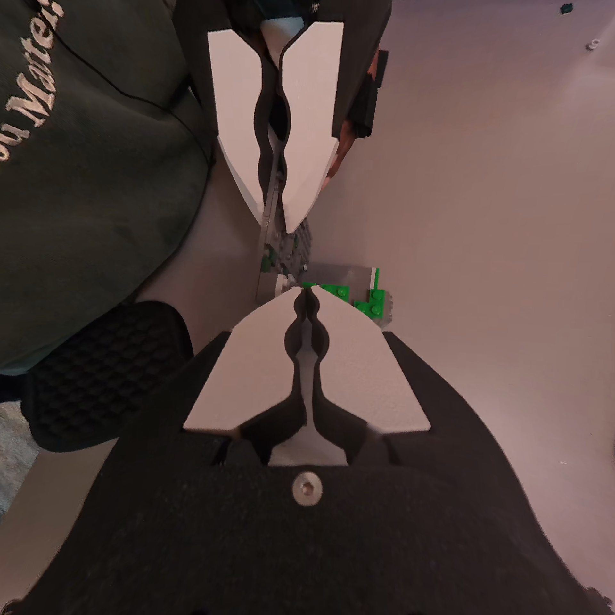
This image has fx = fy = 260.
Let me know the depth of the spot at [241, 549]. I need it in m. 0.042m
Who's farther from the camera here, the spot at [568, 189] or the spot at [394, 361]? the spot at [568, 189]
How far does the camera sit from the spot at [604, 1]? I need it in m. 0.271m
The spot at [544, 233] is how far from the spot at [383, 182]? I need it in m. 0.158m
How far does the spot at [568, 189] sit from the spot at [394, 361]? I need it in m. 0.303m
Give the 3D distance separating the spot at [241, 549] and the spot at [182, 201]. I need it in m. 0.294m
